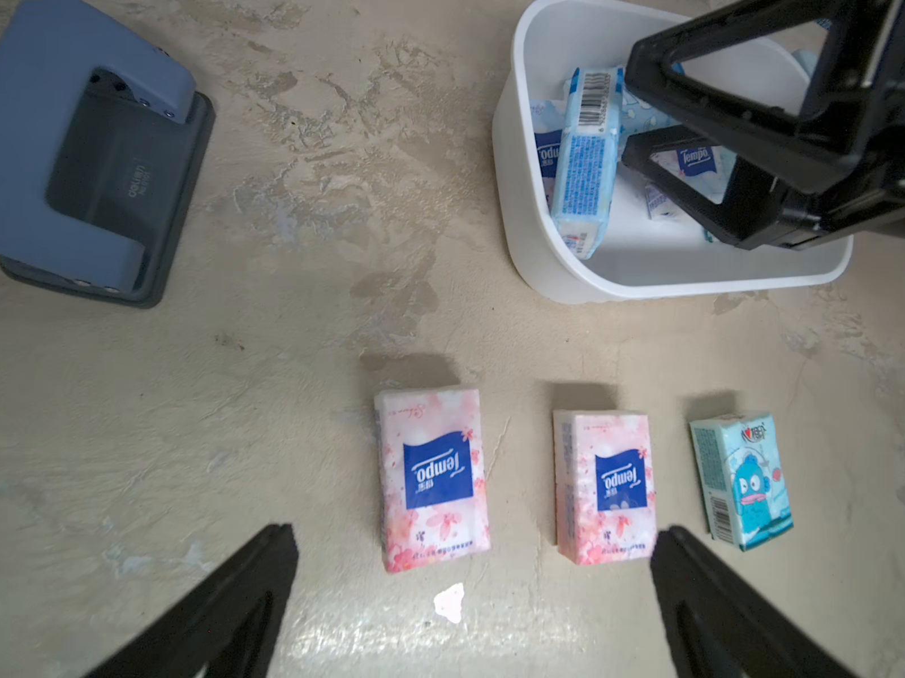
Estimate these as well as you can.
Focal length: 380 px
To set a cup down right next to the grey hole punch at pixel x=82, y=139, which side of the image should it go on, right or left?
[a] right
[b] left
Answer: b
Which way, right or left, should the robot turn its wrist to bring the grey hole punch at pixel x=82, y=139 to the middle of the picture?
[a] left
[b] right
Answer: a
